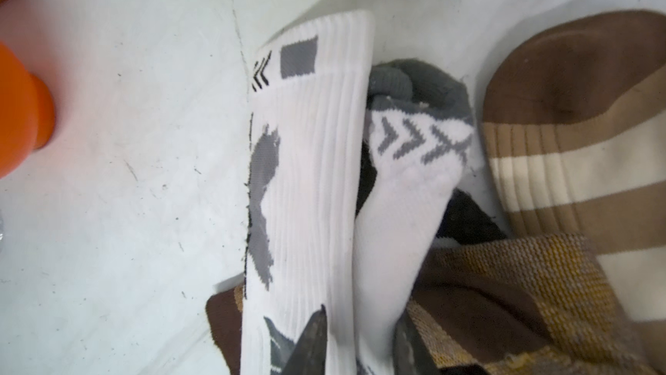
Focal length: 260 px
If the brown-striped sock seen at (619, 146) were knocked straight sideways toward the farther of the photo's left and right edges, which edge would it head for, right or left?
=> Left
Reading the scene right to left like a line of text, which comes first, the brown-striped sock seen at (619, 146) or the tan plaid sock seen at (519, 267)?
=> The brown-striped sock
